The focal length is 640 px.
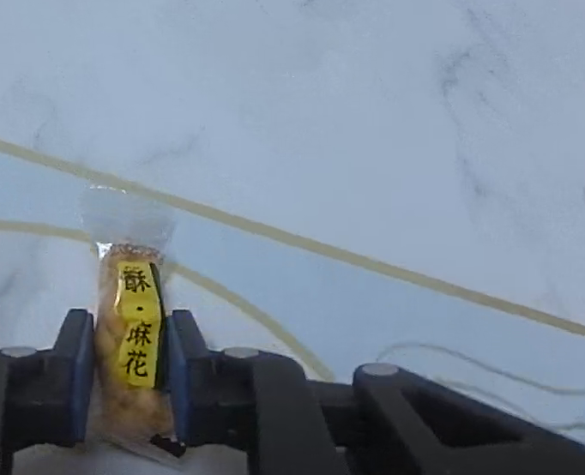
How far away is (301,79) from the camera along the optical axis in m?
0.230

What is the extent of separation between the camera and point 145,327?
134 millimetres

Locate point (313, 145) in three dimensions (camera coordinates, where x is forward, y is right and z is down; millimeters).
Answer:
(216, 7, -31)

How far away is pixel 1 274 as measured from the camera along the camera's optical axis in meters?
0.170

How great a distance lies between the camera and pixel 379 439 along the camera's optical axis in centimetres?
8.6

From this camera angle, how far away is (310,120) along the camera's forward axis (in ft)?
0.727

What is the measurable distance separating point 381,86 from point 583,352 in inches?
4.82

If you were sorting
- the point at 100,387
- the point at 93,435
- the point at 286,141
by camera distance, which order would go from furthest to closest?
the point at 286,141 → the point at 93,435 → the point at 100,387

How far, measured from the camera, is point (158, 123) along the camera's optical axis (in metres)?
0.207

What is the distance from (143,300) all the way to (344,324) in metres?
0.070

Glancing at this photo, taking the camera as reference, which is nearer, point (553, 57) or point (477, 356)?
point (477, 356)

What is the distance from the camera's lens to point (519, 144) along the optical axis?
23.8 centimetres

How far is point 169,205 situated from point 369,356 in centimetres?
7.6

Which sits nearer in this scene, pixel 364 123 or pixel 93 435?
pixel 93 435

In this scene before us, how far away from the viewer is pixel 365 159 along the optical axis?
218 millimetres

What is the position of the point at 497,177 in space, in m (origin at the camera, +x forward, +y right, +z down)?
(0.228, 0.077, -0.020)

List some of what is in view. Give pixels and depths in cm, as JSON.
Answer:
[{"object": "yellow snack packet", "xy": [133, 345], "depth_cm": 13.3}]

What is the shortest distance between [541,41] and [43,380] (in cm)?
26.3
